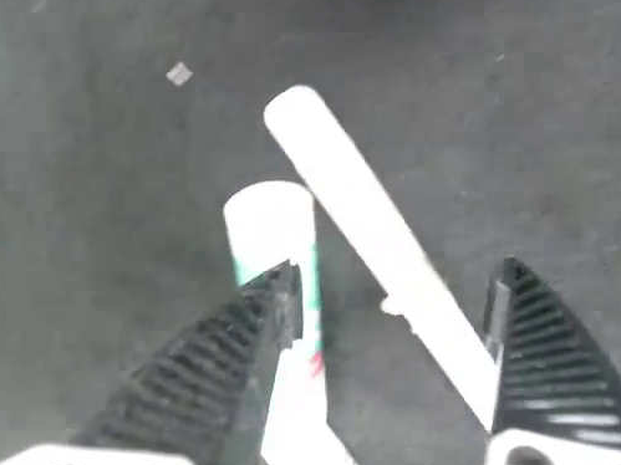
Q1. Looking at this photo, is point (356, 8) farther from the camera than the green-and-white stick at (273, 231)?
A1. no

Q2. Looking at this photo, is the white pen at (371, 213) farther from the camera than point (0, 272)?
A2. no

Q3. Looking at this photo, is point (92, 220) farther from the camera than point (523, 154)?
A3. yes

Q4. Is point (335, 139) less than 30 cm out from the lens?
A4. yes

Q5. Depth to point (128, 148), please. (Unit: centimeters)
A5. 15.0 cm

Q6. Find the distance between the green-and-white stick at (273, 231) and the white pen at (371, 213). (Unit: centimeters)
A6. 2.7 cm

